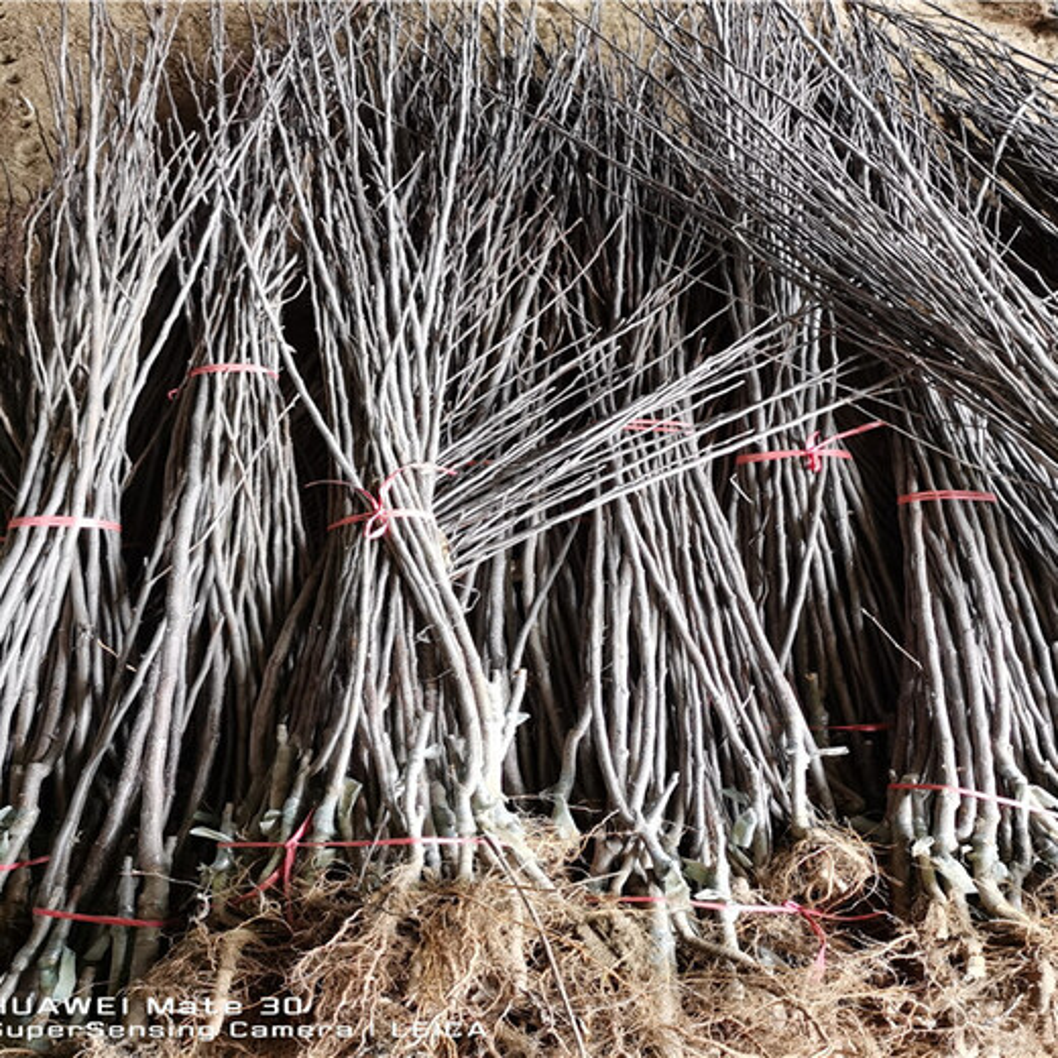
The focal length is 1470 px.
[request] Tell me the distance between the camera and the red tie strap at pixel (810,450). I need it in feet. A rough figure will do. Just the number.
[reply] 7
[request] How far is the sapling bundle at pixel (206,546) from where the picture was taken (feet)? A rough figure will do. Just the number.
[reply] 6
